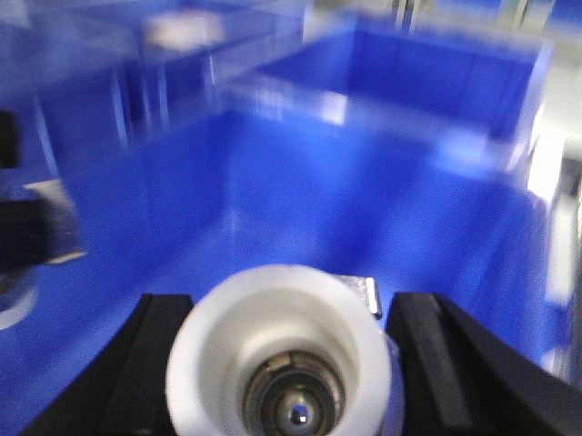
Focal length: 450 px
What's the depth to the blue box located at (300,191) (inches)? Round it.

19in.

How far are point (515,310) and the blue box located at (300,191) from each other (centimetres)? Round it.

25cm.

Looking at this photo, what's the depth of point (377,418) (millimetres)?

83mm.

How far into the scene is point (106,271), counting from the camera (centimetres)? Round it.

38cm.

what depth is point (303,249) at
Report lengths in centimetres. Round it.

50cm.

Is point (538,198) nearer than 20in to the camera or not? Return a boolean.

True

